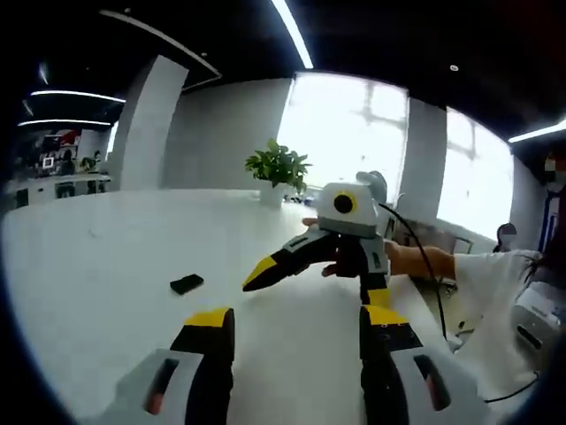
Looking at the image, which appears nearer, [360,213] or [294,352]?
[294,352]

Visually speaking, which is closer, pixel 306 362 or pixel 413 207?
pixel 306 362

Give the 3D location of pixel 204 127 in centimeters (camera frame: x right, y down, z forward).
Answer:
(-142.6, -158.9, 258.3)

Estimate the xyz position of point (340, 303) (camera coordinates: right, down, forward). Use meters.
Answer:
(0.067, 0.107, 0.228)

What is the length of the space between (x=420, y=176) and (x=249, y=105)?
2.598 m

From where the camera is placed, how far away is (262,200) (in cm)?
104.9

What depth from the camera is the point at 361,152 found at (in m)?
2.206

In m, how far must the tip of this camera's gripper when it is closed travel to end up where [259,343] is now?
0.065

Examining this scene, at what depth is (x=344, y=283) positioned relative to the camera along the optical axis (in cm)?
28.4

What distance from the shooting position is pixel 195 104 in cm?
261.0

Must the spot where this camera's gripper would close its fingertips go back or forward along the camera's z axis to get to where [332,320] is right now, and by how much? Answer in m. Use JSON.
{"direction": "forward", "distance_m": 0.067}

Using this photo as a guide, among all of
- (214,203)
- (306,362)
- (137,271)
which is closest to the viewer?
(306,362)

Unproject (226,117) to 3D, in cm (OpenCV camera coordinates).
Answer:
(-99.2, -164.0, 246.3)

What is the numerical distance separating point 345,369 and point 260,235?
369 millimetres

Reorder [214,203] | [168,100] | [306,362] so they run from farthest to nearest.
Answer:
[168,100], [214,203], [306,362]

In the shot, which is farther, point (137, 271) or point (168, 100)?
point (168, 100)

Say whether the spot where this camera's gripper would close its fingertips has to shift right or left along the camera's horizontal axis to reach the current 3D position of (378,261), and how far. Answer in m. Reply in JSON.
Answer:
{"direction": "right", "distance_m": 0.101}

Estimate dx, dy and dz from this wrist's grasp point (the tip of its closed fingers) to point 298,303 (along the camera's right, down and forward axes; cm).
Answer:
(1.2, 4.8, 9.1)

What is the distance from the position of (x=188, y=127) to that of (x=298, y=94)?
199.1 cm

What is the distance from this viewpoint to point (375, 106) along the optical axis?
2012mm

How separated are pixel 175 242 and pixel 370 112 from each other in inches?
104.78

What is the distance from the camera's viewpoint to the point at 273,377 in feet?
0.351

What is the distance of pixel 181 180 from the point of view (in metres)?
2.788

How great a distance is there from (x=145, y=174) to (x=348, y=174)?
9.448 feet

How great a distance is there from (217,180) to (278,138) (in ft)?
3.570

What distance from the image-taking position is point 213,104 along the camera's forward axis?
8.230ft

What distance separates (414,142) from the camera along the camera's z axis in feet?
6.250
